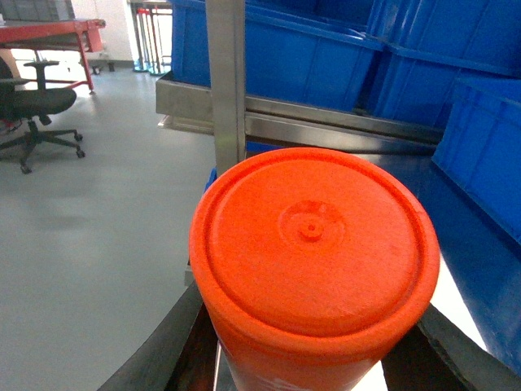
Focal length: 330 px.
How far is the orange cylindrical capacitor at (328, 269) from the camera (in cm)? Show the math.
True span: about 4.7 cm
Endpoints: (192, 269), (439, 269)
Apparent span = 439 - 192 = 247 px
Distance from the camera = focal length * true span / apparent span = 330 * 4.7 / 247 = 6.3 cm
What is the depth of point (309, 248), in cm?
6.4
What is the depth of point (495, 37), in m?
0.660
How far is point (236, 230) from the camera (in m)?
0.065
